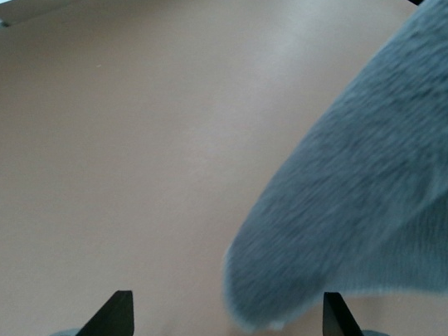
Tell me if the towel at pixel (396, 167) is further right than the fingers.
Yes.
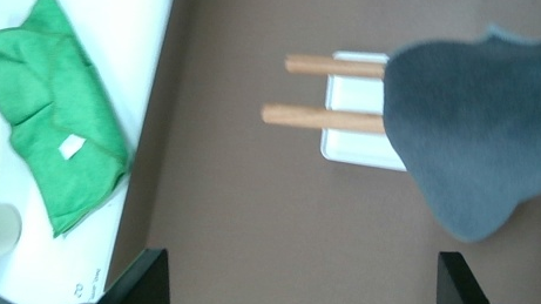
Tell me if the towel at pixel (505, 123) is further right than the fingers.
Yes.
